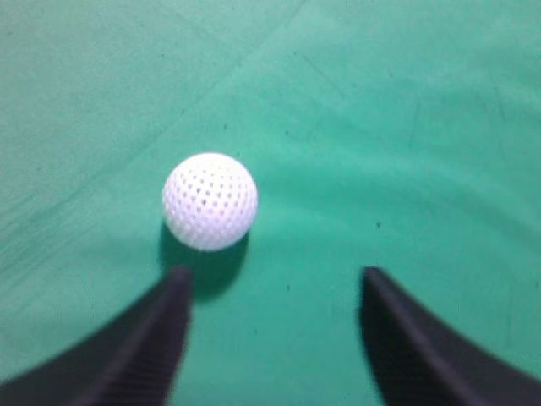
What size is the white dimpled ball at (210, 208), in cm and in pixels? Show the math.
Real size ≈ 3.8 cm
Endpoints: (210, 152), (210, 250)
Size in pixels = 250 - 152 = 98 px
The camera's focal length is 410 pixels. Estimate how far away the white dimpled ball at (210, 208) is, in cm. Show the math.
Depth = focal length · real size / size in pixels = 410 · 3.8 / 98 = 15.9 cm
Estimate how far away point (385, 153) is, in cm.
20.6
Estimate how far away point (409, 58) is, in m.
0.21
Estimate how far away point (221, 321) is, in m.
0.19
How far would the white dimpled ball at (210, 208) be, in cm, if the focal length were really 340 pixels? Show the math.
Depth = focal length · real size / size in pixels = 340 · 3.8 / 98 = 13.2 cm
